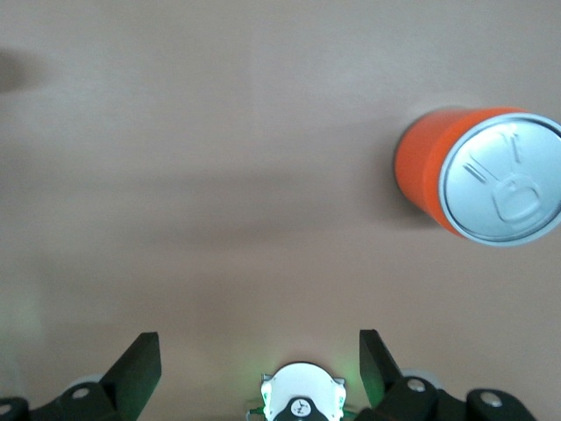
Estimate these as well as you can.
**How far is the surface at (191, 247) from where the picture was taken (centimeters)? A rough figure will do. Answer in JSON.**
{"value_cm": 70}

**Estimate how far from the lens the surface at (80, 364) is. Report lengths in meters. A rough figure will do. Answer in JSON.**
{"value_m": 0.81}

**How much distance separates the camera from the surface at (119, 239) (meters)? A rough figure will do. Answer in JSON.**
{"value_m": 0.71}

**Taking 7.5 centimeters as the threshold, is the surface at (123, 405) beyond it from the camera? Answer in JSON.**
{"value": true}

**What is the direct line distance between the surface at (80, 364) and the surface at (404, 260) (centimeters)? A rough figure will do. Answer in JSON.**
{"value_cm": 79}

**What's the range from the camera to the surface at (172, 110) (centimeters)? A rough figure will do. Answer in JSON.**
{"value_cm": 62}

